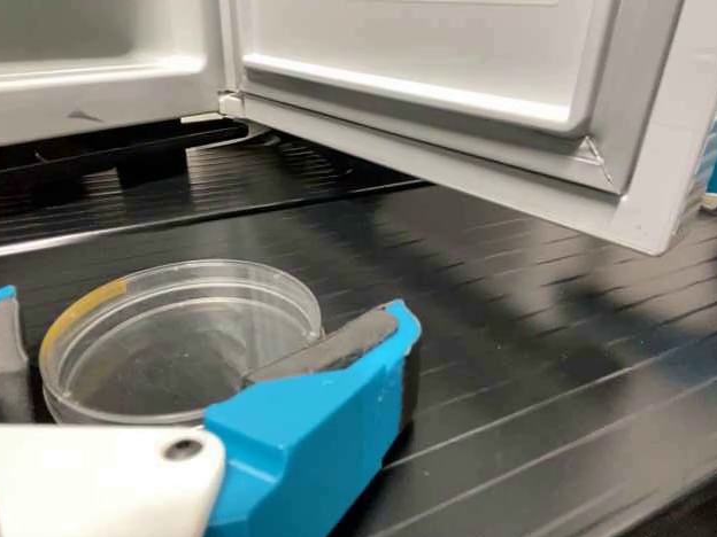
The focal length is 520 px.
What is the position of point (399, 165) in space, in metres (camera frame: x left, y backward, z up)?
(-0.023, -0.292, 0.058)

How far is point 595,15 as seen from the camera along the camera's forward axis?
0.583 feet

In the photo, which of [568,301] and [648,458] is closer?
[648,458]

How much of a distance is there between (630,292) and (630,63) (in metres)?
0.108

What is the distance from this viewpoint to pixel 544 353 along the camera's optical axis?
0.197 m

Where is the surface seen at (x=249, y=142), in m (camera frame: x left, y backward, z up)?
(0.101, -0.478, 0.117)

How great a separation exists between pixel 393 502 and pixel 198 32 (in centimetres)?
38.0

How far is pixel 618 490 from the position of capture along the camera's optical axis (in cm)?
14.3

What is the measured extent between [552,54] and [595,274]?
10.8 centimetres

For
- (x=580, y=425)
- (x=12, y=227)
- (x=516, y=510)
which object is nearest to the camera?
(x=516, y=510)

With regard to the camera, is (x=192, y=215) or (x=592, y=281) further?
(x=192, y=215)

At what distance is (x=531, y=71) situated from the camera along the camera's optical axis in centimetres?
21.2

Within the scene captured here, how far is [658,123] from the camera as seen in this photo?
173mm

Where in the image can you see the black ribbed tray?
[506, 336]

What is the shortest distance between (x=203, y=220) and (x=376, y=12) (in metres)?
0.158

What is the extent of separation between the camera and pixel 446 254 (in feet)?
0.895

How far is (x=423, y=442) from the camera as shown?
0.515ft

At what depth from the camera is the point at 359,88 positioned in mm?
287

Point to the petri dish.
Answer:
(174, 336)
